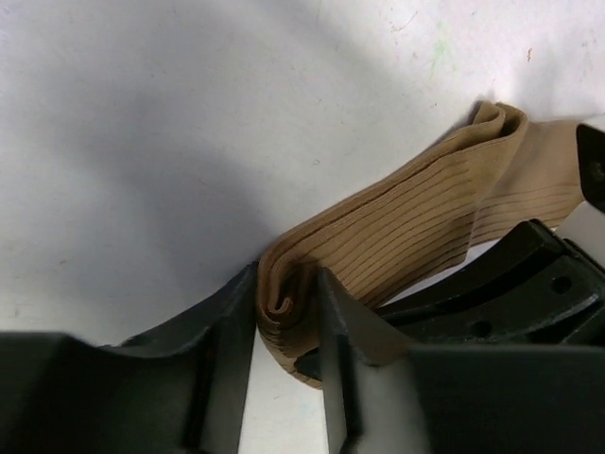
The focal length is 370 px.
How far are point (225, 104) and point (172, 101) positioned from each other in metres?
0.02

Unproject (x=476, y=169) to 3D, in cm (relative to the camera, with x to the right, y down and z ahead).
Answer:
(8.6, -2.9, 18.1)

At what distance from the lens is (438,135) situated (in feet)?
0.56

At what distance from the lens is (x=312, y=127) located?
132mm

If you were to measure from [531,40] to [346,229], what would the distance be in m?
0.13

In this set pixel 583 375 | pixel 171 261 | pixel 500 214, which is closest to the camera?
pixel 583 375

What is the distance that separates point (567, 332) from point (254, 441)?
17.5 centimetres

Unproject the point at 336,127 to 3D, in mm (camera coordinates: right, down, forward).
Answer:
(13, -38, 138)

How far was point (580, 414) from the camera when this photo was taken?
0.099 ft

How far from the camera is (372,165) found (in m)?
0.16

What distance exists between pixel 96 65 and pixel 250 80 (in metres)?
0.04

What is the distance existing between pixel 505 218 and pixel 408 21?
5.61 inches

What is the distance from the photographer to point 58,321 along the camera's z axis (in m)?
0.12

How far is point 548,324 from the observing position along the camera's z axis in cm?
13.3

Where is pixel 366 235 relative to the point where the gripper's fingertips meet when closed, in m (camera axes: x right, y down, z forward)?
(0.035, -0.015, 0.017)

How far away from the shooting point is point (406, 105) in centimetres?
15.1

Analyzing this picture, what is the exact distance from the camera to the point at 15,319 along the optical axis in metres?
0.11

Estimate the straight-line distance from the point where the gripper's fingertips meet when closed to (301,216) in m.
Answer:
0.02

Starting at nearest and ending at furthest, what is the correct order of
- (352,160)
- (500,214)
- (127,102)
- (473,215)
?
(127,102) < (352,160) < (473,215) < (500,214)

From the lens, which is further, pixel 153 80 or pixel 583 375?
pixel 153 80

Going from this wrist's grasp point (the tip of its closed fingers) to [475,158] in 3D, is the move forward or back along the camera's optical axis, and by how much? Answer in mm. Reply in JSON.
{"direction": "forward", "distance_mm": 27}

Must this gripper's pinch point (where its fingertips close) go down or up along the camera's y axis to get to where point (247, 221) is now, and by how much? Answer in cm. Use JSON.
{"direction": "up", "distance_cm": 2.1}

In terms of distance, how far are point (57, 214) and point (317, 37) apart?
94 mm

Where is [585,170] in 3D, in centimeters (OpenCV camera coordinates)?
(13.2, -2.7, 16.9)

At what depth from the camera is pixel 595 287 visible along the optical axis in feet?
0.42

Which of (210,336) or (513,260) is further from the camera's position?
(513,260)

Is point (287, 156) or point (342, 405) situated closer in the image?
point (342, 405)
